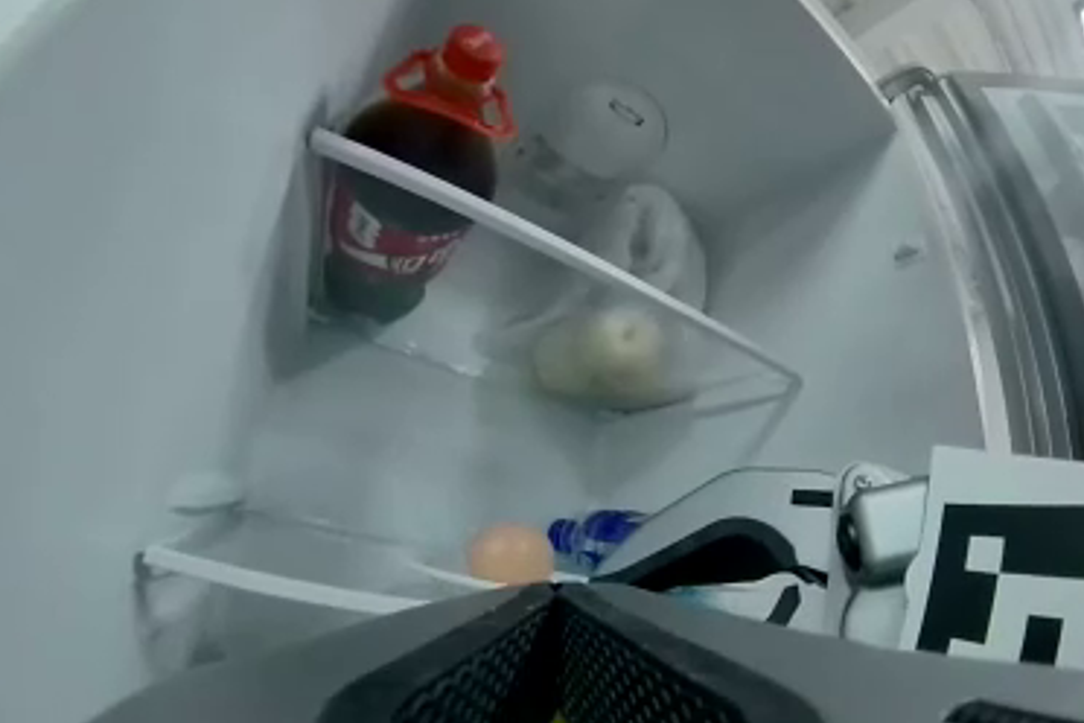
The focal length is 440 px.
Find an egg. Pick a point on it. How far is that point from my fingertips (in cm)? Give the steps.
Where the fingertips would meet: at (587, 569), depth ≈ 11.0 cm
Egg: at (508, 558), depth ≈ 23.1 cm
Ahead = object depth − fingertip depth = 23.1 − 11.0 = 12.1 cm
Right of the fingertips ≈ -3.5 cm
Down from the fingertips ≈ 5.3 cm
Distance = √(ahead² + right² + down²) = √(12.1² + (-3.5)² + 5.3²) = 13.7 cm
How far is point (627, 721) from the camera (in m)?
0.072
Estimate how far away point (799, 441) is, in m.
0.346
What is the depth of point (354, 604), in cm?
15.0
